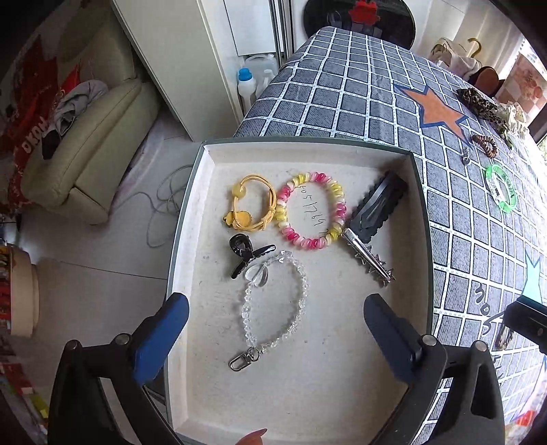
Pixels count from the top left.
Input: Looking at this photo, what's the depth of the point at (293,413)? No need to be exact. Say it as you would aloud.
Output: fourteen centimetres
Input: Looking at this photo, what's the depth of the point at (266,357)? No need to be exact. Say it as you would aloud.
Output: sixteen centimetres
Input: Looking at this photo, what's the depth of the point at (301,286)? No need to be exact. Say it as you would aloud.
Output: seventeen centimetres
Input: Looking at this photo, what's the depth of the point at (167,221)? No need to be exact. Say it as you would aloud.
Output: eighty-four centimetres
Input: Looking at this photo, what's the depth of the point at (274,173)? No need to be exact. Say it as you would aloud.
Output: twenty-one centimetres
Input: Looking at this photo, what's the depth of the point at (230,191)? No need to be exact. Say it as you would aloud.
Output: twenty-one centimetres
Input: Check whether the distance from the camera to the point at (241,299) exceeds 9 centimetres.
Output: yes
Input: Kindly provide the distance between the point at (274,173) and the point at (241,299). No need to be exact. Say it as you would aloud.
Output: twelve centimetres
